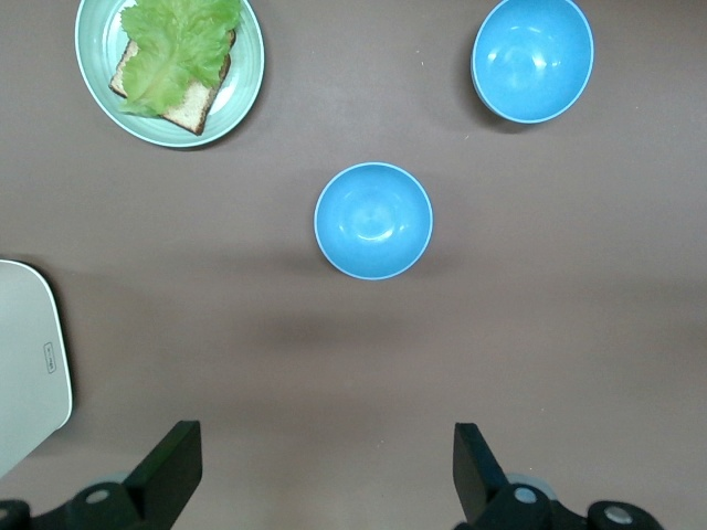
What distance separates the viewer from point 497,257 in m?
0.559

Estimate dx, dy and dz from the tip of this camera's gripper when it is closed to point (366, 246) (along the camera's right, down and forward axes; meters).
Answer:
(0.022, -0.091, 0.366)

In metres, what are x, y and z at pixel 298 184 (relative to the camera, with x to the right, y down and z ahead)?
(-0.072, -0.104, 0.527)

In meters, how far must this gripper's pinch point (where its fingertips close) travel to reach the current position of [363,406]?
0.451

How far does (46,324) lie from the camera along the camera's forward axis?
0.516m

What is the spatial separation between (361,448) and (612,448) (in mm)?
375

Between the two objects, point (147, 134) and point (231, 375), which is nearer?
point (147, 134)

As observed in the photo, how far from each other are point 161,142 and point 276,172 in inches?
5.23

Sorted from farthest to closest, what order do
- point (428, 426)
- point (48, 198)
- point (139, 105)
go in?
1. point (428, 426)
2. point (48, 198)
3. point (139, 105)

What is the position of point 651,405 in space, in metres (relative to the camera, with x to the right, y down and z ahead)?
(0.430, 0.199, 0.620)

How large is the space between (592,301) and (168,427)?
0.608m

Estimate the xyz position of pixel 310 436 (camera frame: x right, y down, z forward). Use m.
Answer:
(-0.065, 0.236, 0.603)

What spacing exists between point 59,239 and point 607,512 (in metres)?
0.613

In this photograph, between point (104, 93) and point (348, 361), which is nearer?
point (104, 93)

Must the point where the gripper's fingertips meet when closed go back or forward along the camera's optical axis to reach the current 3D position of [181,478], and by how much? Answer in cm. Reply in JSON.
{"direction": "back", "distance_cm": 3.1}

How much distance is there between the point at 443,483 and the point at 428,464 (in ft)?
0.135

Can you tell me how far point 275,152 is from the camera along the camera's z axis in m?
0.517

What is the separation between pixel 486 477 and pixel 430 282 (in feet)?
1.488

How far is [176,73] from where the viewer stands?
0.459 metres

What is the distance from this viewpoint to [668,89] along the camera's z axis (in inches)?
20.62

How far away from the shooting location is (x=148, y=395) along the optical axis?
0.578 metres

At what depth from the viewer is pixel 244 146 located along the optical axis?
0.514 m

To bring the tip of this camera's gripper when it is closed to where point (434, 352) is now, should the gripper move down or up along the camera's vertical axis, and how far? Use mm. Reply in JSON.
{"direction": "down", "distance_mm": 51}

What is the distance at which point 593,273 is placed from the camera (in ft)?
1.871

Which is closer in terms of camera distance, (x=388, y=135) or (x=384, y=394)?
(x=388, y=135)

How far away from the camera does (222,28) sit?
1.482ft

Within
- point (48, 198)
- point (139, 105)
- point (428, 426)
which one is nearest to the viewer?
point (139, 105)
